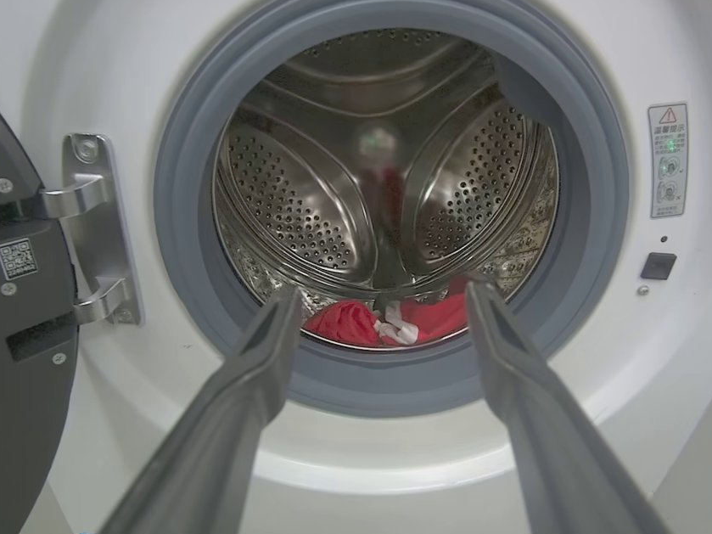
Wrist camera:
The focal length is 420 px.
Along the optical axis, what's the offset from the point at <238, 51> to the point at <423, 177>? Measure in mm. Roughly is fine. Don't use digits. four hundred twenty millimetres
Checking: how far is the point at <671, 342> from my camera right now? Measure in mm. Roughly is fine. Don't use digits. three hundred twenty-three millimetres
In terms of distance to the camera, which is greater: the point at <372, 145> or the point at <664, 56>? the point at <372, 145>
how far the point at <423, 177> from the point at <372, 145>
Measure in mm. Roughly is fine. Don't use digits. ninety-seven millimetres
